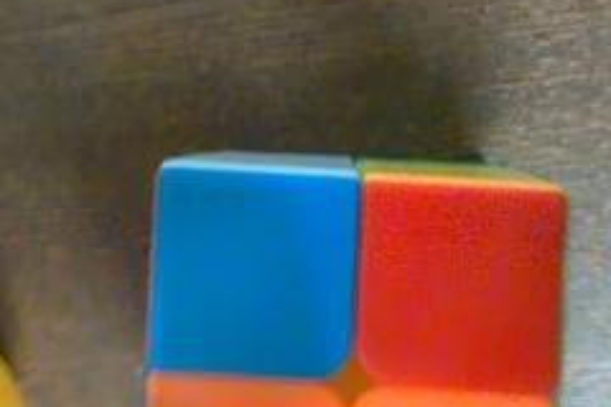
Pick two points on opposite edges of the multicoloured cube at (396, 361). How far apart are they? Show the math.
Physical span ≈ 4.8 cm
Opposite edges: (152, 351), (559, 369)
Apparent span = √((559 − 152)² + (369 − 351)²) = 407 px
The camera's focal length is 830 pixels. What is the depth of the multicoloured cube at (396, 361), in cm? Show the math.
Distance = focal length × physical span / apparent span = 830 × 4.8 / 407 = 9.8 cm
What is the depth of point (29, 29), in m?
0.151
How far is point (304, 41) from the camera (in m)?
0.149
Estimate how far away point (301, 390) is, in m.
0.097
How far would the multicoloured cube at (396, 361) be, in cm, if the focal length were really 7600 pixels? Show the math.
Distance = focal length × physical span / apparent span = 7600 × 4.8 / 407 = 89.6 cm
